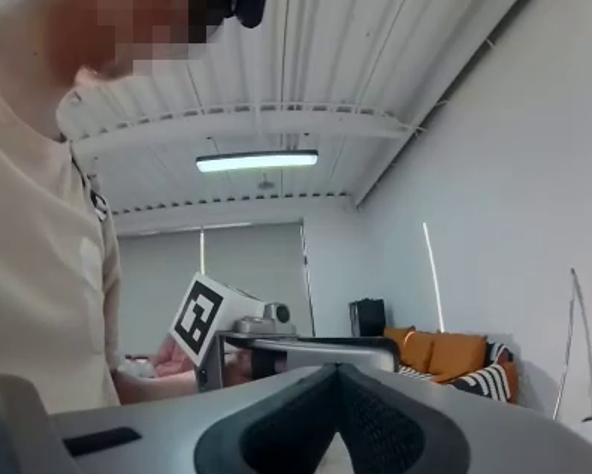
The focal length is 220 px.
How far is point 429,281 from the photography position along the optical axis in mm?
2054

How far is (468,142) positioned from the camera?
143.3 centimetres

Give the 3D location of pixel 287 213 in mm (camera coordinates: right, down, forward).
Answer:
(-142, -403, 3815)

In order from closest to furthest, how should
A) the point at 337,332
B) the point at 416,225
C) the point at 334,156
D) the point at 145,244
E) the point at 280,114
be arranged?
the point at 280,114 < the point at 416,225 < the point at 334,156 < the point at 337,332 < the point at 145,244

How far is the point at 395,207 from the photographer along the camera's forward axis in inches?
106.71

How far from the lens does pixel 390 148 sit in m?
2.400

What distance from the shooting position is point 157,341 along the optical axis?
326.4 cm

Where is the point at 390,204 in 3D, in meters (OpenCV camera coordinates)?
(1.255, -0.457, 2.823)

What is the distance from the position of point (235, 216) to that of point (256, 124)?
6.659 feet

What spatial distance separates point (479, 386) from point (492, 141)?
166.4 centimetres

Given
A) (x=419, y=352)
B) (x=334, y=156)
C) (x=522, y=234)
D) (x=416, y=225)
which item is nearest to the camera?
(x=522, y=234)

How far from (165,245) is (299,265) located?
2.374 meters

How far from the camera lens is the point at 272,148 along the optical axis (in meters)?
2.582

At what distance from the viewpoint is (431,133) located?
1.893 meters

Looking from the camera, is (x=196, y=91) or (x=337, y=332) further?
(x=337, y=332)

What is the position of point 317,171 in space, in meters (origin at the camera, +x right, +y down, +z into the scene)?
(0.290, -0.931, 3.124)

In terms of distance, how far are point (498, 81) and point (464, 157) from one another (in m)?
0.663

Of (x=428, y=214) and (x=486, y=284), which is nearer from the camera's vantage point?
(x=486, y=284)

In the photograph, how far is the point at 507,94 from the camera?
98.8cm

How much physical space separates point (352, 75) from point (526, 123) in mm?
1392

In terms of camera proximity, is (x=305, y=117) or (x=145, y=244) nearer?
(x=305, y=117)

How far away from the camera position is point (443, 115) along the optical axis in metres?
1.683

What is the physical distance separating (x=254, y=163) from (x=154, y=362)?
3057 millimetres
